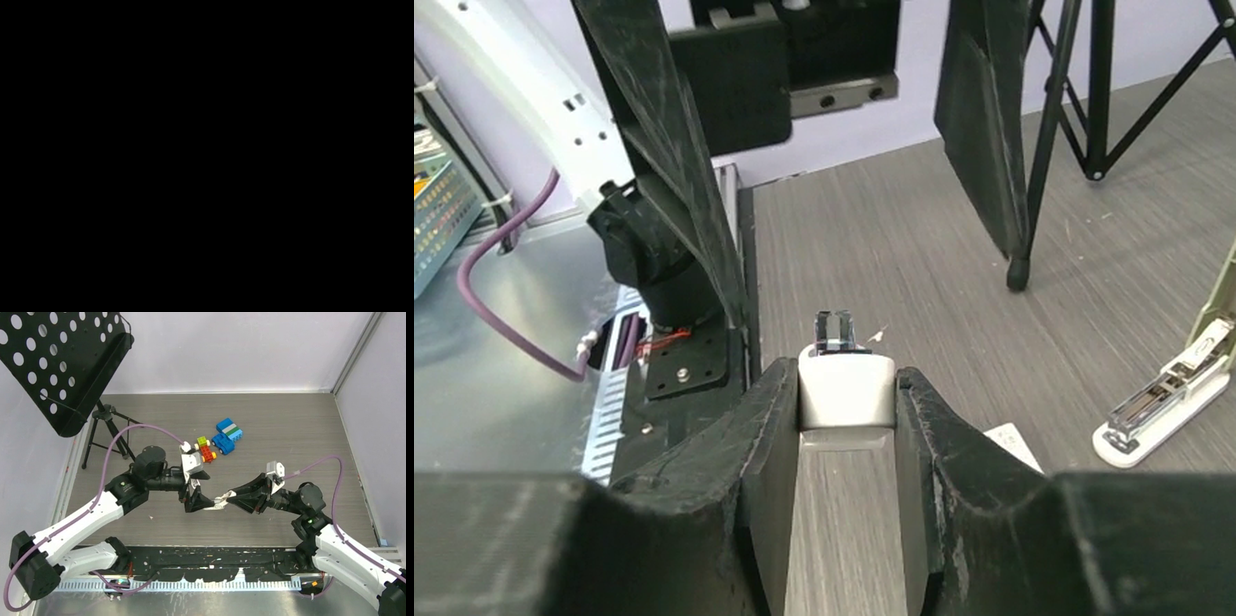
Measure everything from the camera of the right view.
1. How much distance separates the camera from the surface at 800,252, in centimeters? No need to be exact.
61 cm
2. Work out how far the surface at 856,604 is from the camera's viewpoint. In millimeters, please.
333 mm
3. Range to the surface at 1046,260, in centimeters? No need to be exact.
51 cm
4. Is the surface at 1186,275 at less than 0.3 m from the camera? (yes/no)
no
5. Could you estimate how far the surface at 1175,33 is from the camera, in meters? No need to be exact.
0.76 m
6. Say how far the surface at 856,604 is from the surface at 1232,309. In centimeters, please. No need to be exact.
29 cm
